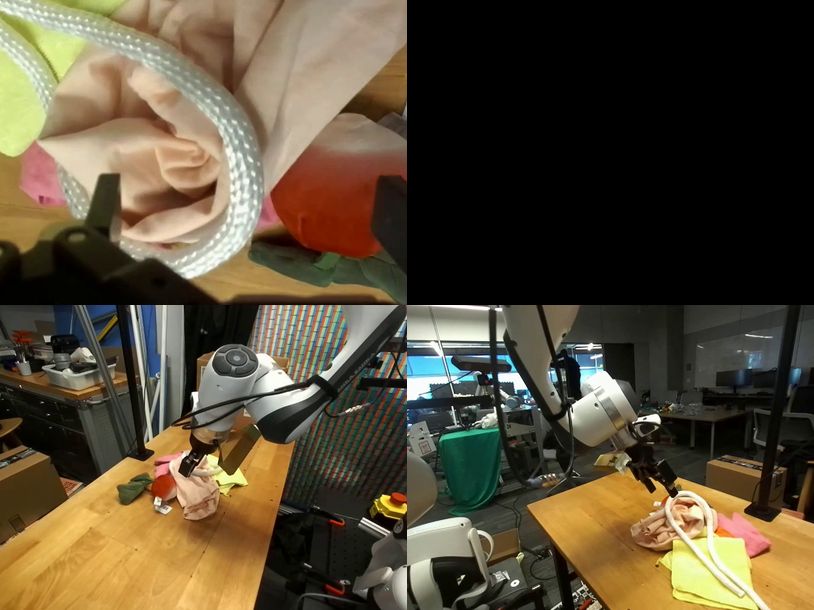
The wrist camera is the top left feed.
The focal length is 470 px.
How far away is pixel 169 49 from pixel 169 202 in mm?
77

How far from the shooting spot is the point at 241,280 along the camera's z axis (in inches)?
17.55

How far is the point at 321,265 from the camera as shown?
0.322m

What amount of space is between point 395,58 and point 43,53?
19.4 centimetres

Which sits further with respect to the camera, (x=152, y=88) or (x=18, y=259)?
(x=152, y=88)

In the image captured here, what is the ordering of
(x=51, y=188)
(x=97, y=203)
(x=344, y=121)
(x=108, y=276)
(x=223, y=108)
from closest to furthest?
(x=108, y=276), (x=97, y=203), (x=223, y=108), (x=344, y=121), (x=51, y=188)

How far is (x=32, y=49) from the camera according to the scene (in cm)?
25.9

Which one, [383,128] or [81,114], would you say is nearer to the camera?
[81,114]

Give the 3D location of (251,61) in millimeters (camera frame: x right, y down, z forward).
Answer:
(20, -38, 197)

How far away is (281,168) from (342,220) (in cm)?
3.9

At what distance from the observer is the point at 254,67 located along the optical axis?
0.193 m

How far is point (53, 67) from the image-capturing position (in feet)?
0.856

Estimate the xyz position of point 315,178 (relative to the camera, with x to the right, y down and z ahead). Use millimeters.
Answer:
(58, 14, 255)

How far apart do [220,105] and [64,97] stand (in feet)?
0.289

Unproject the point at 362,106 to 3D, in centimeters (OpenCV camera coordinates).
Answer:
(9.3, -2.8, 28.8)

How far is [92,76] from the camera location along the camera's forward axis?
0.231m

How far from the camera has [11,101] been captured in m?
0.280

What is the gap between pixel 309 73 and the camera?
208 millimetres

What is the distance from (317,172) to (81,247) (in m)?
0.170

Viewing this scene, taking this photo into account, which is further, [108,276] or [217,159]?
[217,159]

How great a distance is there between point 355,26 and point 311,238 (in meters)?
0.116

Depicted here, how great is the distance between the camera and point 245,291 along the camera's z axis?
457mm

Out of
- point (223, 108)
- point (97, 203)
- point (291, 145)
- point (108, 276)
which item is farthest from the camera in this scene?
point (291, 145)
